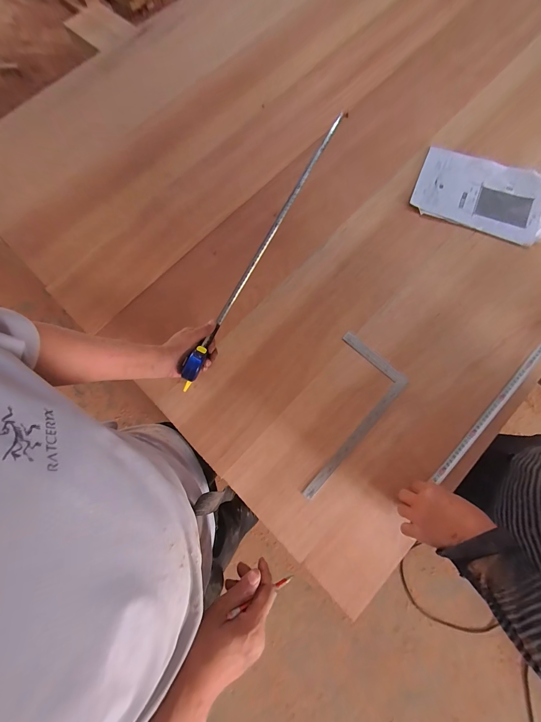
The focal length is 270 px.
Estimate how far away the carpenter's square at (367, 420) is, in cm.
55.1
